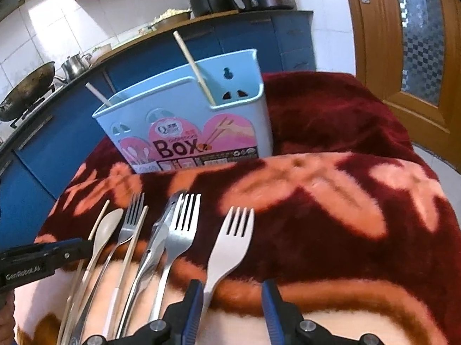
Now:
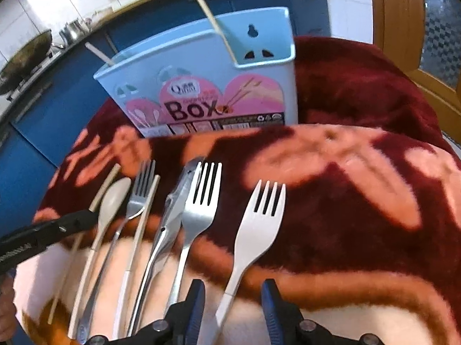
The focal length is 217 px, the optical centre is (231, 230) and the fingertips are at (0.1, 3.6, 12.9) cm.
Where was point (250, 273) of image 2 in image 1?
[221, 286]
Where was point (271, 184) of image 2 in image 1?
[241, 209]
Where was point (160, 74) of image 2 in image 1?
[148, 116]
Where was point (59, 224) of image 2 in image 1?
[64, 251]
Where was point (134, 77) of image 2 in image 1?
[127, 117]
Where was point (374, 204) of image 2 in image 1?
[337, 219]
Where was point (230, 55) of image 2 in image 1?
[207, 98]
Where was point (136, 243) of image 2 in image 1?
[125, 264]
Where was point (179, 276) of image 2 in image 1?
[160, 292]
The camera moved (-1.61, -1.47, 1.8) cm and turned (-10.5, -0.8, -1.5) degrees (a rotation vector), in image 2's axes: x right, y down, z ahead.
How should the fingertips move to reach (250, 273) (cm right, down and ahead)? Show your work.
Same point in image 1: (221, 286)
Lens distortion: small
With the camera's turn undone = (221, 286) rotated by (10.5, 0.8, 1.5) degrees = (223, 245)
Shift in y = 245 - 273 = -28 px
Pixels from centre = 245 - 230 = 15 px
Depth = (focal length * move down - pixels from centre * move ahead) / shift = (217 * (-1.47) - 15 * 1.8) / (-28) = (-318.99 - 27) / (-28) = -345.99 / (-28) = 12.4 cm
Right of the camera = (x - centre x) * depth / focal length = (250 - 231) * 12.4 / 217 = 1.1 cm
Down from the camera = (y - centre y) * depth / focal length = (273 - 230) * 12.4 / 217 = 2.5 cm
Offset = (right, down, depth) - fingertips = (1.1, 2.5, 12.4) - (0.1, 3.6, 12.9) = (1.0, -1.1, -0.5) cm
Would the fingertips close on that exact spot? maybe
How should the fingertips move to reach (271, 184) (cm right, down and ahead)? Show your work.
Same point in image 1: (241, 209)
Lens distortion: too large to triangulate
Depth by eye ≈ 15.2 cm
Right of the camera ≈ 2.9 cm
Down from the camera ≈ -3.4 cm
Offset = (right, down, depth) - fingertips = (2.9, -3.4, 15.2) - (0.1, 3.6, 12.9) = (2.8, -7.0, 2.3) cm
Would the fingertips close on that exact spot? no
